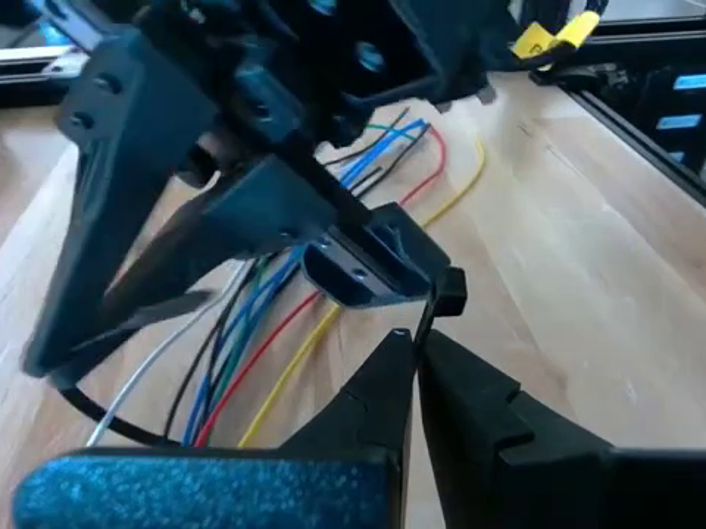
Could you estimate how far point column 131, row 132 is from the camera?
(A) 23.4 centimetres
(B) 47.2 centimetres
(C) 11.6 centimetres
(D) 5.8 centimetres
(C) 11.6 centimetres
Estimate how far from the lens point column 642, row 371 is.
(A) 40.1 centimetres
(B) 4.3 centimetres
(C) 19.1 centimetres
(D) 9.1 centimetres
(C) 19.1 centimetres
Distance from camera: which is greater, point column 144, row 282 or point column 508, row 379?
(A) point column 144, row 282
(B) point column 508, row 379
(A) point column 144, row 282
Quick one: depth of point column 556, row 353?
(A) 20.0 centimetres
(B) 40.5 centimetres
(A) 20.0 centimetres
what is distance of point column 455, row 379 to the camera
(A) 12.1 centimetres
(B) 7.7 centimetres
(C) 4.9 centimetres
(D) 3.1 centimetres
(B) 7.7 centimetres
Can you estimate how far point column 411, row 350 is from point column 131, row 132?
(A) 8.4 centimetres
(B) 4.3 centimetres
(A) 8.4 centimetres
Depth reading at point column 411, row 350?
(A) 9.1 centimetres
(B) 4.2 centimetres
(A) 9.1 centimetres
Between point column 455, row 379 and point column 642, row 371, what's the distance?
(A) 22.5 centimetres
(B) 15.5 centimetres
(B) 15.5 centimetres
